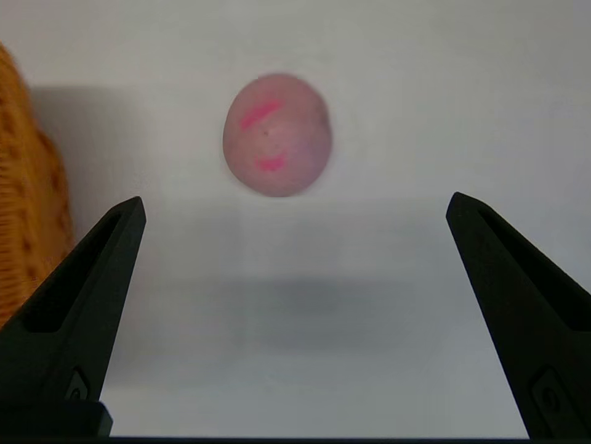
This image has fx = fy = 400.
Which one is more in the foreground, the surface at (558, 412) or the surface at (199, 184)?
The surface at (558, 412)
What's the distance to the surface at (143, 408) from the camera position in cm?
29.8 cm
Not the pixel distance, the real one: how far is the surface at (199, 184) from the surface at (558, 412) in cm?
24.6 cm
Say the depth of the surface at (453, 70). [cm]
28.9 cm
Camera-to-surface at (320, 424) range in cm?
30.7 cm
